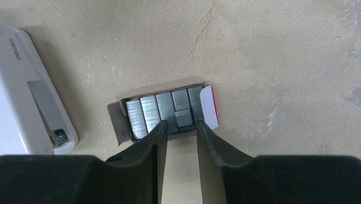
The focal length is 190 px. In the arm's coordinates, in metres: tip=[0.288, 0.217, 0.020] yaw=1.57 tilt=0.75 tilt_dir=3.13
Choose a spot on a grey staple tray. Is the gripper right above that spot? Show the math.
Grey staple tray: at (164, 111)
Where the gripper would land: (181, 123)
Gap right in the picture ≈ -0.015 m
Gap up in the picture ≈ 0.010 m
Picture right, in the arm's axes = (cos(yaw), sin(yaw)) = (cos(1.57), sin(1.57)) = (0.001, 1.000)
Picture up, in the arm's axes = (-sin(yaw), cos(yaw)) = (-1.000, 0.001)
Move = gap right × picture right + gap up × picture up = -0.015 × (0.001, 1.000) + 0.010 × (-1.000, 0.001) = (-0.010, -0.015) m
Goal = tip + move = (0.288, 0.217) + (-0.010, -0.015) = (0.278, 0.202) m
Distance to move = √((-0.010)² + (-0.015)²) = 0.018 m
Lined up (within 0.02 m)? 0.018 < 0.02, so yes
